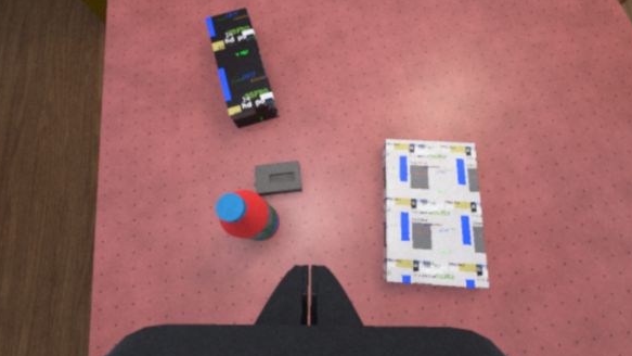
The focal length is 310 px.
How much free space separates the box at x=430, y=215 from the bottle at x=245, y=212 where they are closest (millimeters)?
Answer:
165
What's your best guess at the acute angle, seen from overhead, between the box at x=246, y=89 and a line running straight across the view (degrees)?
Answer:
73
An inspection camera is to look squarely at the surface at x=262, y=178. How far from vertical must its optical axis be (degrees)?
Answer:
0
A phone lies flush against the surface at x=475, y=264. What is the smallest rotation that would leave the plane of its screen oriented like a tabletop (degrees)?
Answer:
0
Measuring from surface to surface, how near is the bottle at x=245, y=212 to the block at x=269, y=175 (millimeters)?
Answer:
13
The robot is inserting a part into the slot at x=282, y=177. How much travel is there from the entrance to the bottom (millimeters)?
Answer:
7
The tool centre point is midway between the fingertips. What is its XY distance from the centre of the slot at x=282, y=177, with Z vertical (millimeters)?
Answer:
138
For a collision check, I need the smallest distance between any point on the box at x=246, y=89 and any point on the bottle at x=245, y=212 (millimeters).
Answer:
141
